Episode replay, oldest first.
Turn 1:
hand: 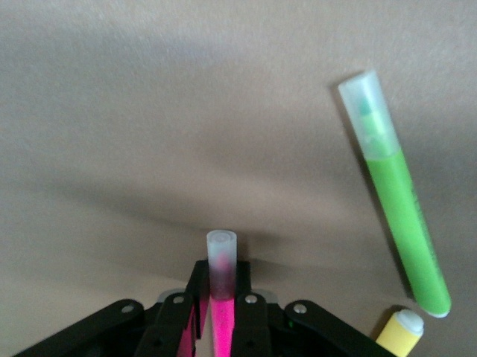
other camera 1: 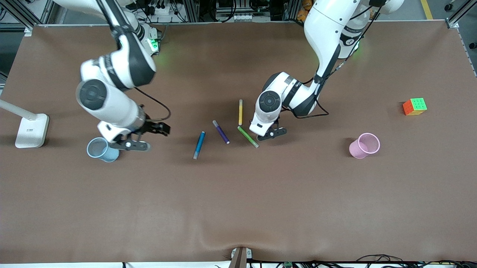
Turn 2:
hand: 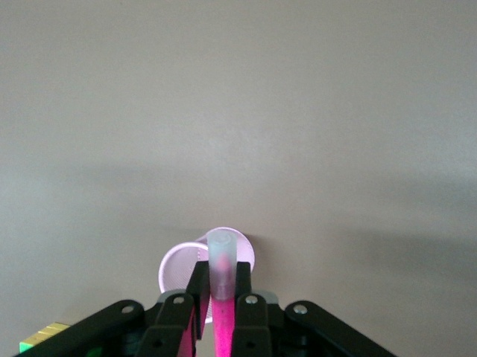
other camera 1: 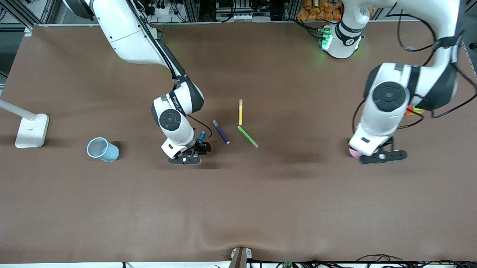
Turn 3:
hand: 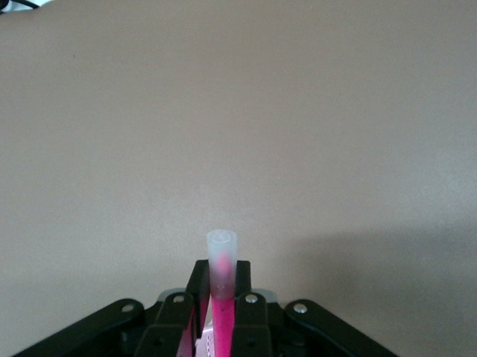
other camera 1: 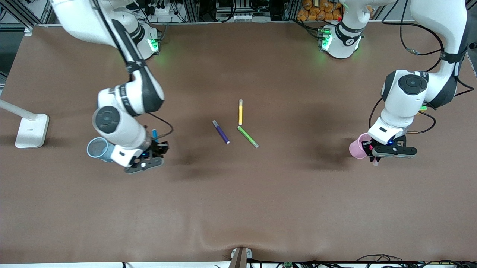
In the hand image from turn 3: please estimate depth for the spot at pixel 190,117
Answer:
about 0.33 m
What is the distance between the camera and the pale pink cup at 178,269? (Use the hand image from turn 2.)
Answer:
about 0.37 m
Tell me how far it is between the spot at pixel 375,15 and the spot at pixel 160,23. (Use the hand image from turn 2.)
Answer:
about 0.28 m
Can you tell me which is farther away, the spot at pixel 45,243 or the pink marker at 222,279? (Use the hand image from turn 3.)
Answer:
the spot at pixel 45,243
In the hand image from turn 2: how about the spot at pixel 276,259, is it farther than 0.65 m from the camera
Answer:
nope
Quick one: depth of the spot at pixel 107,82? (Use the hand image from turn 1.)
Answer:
about 0.13 m
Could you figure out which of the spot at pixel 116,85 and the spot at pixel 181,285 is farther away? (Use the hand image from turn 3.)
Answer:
the spot at pixel 116,85
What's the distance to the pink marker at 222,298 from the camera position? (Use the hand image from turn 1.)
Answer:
about 0.14 m
